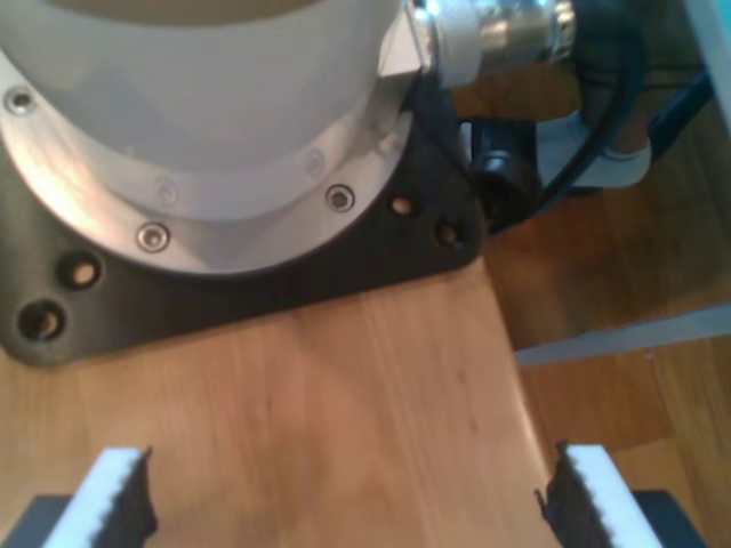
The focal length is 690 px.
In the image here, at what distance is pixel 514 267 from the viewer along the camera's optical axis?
1124 millimetres

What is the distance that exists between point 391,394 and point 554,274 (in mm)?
967

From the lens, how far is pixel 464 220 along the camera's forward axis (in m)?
0.22

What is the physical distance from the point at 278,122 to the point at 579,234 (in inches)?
43.40

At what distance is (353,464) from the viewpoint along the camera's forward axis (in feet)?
0.68

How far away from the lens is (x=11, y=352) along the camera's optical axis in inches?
7.66

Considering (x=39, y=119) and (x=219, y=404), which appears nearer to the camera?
(x=39, y=119)

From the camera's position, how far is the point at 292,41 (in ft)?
0.30

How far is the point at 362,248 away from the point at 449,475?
7.4 centimetres

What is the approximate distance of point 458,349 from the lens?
21.9 cm

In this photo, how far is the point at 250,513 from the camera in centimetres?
20.1

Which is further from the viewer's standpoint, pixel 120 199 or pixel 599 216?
pixel 599 216

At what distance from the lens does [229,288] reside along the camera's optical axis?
0.19 meters

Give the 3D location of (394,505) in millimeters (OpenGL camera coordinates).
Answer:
(8, -67, -208)

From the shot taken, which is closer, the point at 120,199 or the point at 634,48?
the point at 120,199

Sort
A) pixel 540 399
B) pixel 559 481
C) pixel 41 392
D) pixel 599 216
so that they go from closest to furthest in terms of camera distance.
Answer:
pixel 559 481 → pixel 41 392 → pixel 540 399 → pixel 599 216

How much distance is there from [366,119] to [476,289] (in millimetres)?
102

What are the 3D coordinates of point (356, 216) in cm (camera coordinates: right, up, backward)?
(-0.3, 1.8, -19.9)

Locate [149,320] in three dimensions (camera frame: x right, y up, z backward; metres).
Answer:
(-0.063, -0.012, -0.202)

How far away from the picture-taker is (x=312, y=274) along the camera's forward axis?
0.20 m

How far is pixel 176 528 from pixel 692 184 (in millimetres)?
1200

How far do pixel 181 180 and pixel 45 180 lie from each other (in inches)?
2.88

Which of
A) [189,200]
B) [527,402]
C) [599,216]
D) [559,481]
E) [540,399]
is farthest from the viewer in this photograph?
[599,216]
